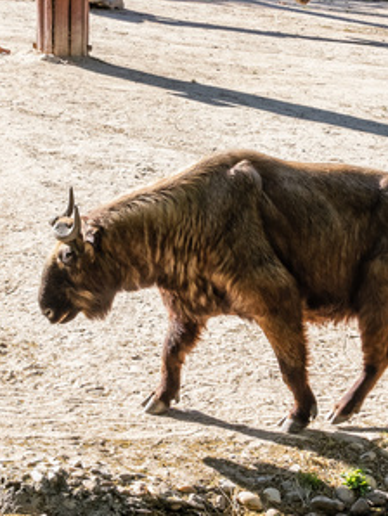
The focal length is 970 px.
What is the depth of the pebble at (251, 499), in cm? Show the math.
Edge pixels: (236, 496), (263, 505)
True size ≈ 14.8 cm
Apparent size = √((263 − 236)² + (505 − 496)²) = 28 px
Distance from the camera = focal length × true size / apparent size = 970 × 14.8 / 28 = 512.7 cm
